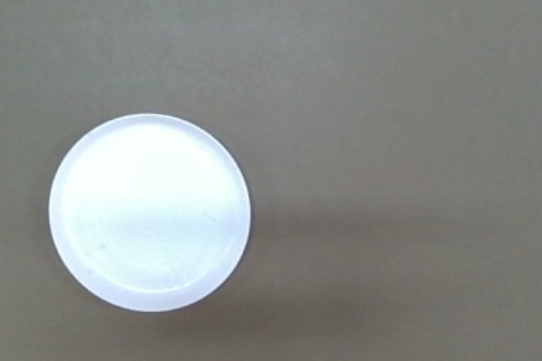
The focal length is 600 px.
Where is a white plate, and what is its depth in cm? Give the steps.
Location: (149, 210)
Opposite edges: (50, 212), (249, 212)
Size in the image = 249 - 50 = 199 px
Actual size: about 18.4 cm
Depth = focal length * actual size / size in the image = 600 * 18.4 / 199 = 55.5 cm
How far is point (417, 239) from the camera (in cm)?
57.7
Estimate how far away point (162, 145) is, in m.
0.554
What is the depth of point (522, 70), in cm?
55.2
